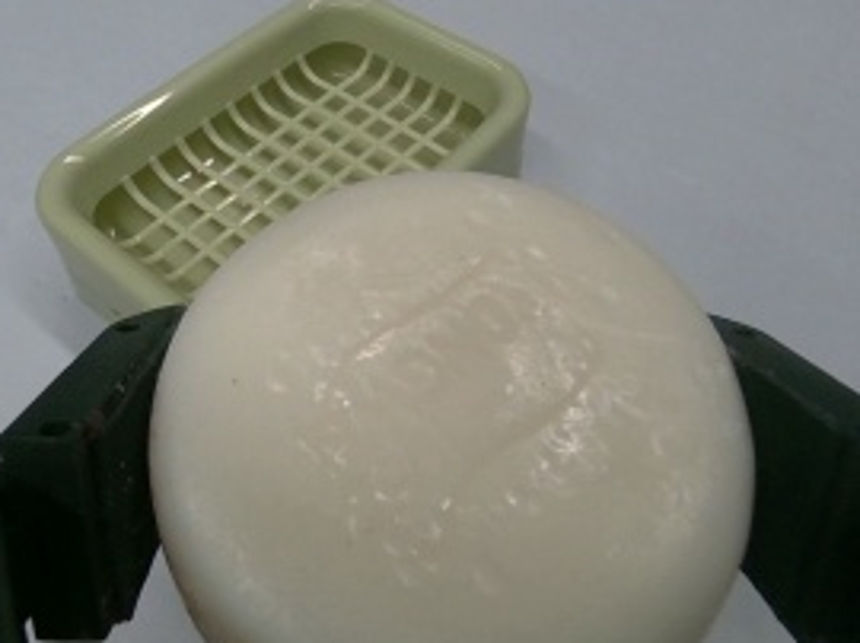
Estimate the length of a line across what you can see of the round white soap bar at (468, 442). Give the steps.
Real size: about 6.2 cm
Opposite edges: (154, 442), (750, 442)
Apparent size = 750 - 154 = 596 px
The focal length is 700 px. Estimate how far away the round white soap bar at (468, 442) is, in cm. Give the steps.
Depth = focal length * real size / apparent size = 700 * 6.2 / 596 = 7.3 cm
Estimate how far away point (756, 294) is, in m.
0.19
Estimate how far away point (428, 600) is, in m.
0.06
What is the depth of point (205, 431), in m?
0.07
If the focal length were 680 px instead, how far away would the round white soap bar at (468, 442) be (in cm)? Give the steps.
Depth = focal length * real size / apparent size = 680 * 6.2 / 596 = 7.1 cm
